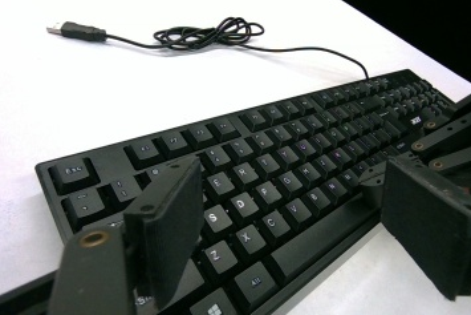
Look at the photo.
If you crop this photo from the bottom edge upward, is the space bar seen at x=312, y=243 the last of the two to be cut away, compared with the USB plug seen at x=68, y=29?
no
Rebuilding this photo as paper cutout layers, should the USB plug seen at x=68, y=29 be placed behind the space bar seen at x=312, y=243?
yes
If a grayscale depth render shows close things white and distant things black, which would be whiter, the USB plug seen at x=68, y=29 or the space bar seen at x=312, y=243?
the space bar
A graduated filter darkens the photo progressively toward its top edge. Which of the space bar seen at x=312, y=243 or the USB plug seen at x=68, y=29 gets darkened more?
the USB plug
